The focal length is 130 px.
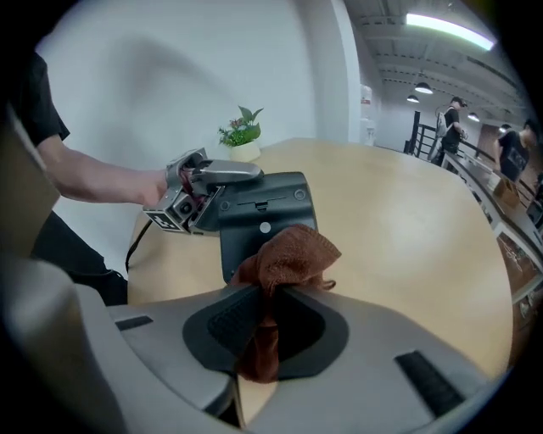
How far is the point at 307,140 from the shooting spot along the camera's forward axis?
2.319 ft

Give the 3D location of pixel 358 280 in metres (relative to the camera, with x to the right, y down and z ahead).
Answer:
(0.104, 0.077, 0.124)

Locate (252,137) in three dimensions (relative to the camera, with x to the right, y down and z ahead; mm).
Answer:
(-74, -331, 489)

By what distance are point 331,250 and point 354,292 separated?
7.1 centimetres

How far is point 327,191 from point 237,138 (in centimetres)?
41.5

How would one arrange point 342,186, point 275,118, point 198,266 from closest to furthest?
point 198,266
point 342,186
point 275,118

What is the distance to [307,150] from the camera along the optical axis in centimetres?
53.0

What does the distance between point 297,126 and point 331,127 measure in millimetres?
443

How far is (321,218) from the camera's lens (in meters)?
0.212

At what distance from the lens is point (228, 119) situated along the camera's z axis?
51.4cm

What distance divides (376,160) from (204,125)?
71.2 centimetres

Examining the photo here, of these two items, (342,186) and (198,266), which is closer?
(198,266)

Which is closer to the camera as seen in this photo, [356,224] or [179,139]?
[356,224]

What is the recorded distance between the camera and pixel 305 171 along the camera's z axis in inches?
14.26

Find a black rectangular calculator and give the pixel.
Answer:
[266,208]

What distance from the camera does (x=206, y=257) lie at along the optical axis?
18.8 cm

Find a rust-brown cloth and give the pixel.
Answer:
[288,253]

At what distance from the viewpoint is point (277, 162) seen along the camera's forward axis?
460 mm

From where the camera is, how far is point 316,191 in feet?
0.905
